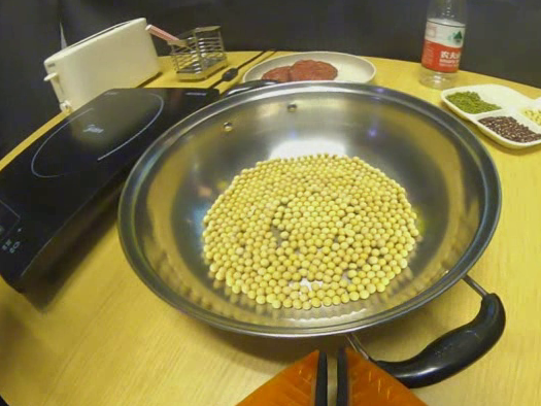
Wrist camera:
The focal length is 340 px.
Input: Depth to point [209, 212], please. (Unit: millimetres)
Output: I'd say 274 millimetres.
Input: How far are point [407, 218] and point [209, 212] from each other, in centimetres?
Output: Roughly 15.9 centimetres.
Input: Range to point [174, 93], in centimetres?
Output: Depth: 42.7 centimetres.
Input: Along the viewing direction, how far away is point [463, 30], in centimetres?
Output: The camera is 36.9 centimetres from point [463, 30].
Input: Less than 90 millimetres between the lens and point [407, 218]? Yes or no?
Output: no
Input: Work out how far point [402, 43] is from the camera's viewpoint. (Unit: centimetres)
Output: Around 53.8 centimetres.
